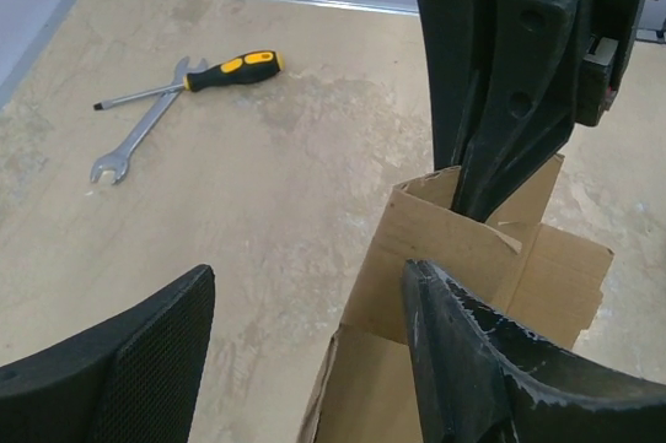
Input: Turn the picture a quarter turn counterclockwise: would the screwdriver at (258, 65) be above or below the wrench at (113, 161)?
Output: above
Input: After flipping this image so left swaps with right, is the wrench at (113, 161) on the right or left?
Output: right
Input: Suppose the box at (533, 268) and a cup placed at the exact middle of the image trade positions. Which way does the box at (533, 268) travel, right or left?
Output: left
